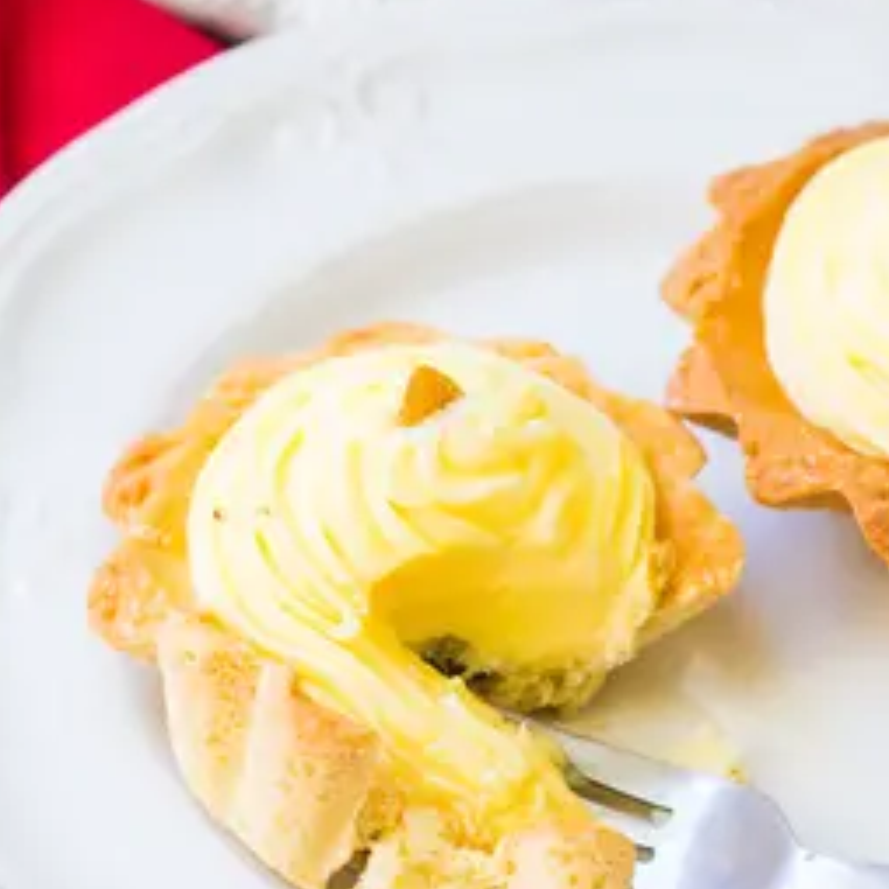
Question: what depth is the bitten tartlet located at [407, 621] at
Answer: 50.0 cm

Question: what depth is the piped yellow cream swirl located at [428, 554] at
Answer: 49.1 cm

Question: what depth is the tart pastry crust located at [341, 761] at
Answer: 47.6 cm

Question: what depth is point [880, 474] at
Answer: 51.6 cm

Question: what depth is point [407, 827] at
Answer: 48.0 cm

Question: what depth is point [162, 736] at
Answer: 50.3 cm

